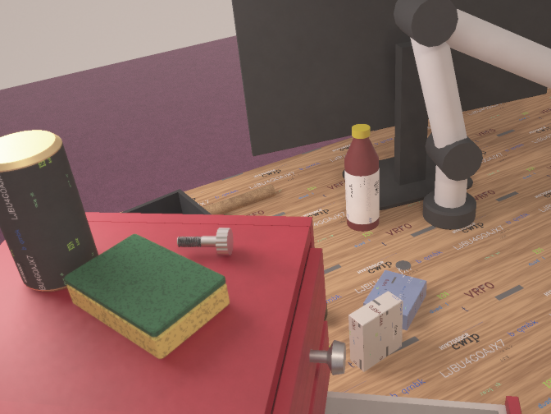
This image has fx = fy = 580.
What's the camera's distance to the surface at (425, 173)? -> 1.15 meters
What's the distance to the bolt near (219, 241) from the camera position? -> 0.50 meters
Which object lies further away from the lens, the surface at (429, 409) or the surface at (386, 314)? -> the surface at (386, 314)
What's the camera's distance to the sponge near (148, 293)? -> 0.43 meters
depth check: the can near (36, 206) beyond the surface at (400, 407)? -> no
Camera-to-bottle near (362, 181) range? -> 0.97 meters
